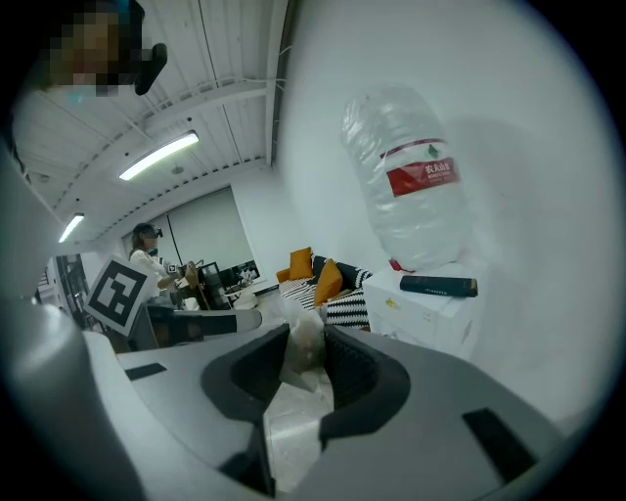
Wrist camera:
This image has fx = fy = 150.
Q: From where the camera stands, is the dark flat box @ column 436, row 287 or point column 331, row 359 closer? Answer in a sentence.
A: Pretty sure it's point column 331, row 359.
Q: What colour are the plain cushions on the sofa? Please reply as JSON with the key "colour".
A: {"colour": "orange"}
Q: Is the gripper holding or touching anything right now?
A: Yes, it seems to have a pale, crumpled, translucent item between its jaws.
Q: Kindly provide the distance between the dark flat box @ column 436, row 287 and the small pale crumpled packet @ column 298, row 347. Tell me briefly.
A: Roughly 0.32 m.
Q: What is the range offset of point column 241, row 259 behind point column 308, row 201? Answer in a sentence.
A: My estimate is 1.31 m.
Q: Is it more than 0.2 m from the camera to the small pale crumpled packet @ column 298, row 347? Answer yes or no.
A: no
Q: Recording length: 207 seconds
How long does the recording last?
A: The recording lasts 207 seconds.
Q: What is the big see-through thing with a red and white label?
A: A large plastic water bottle
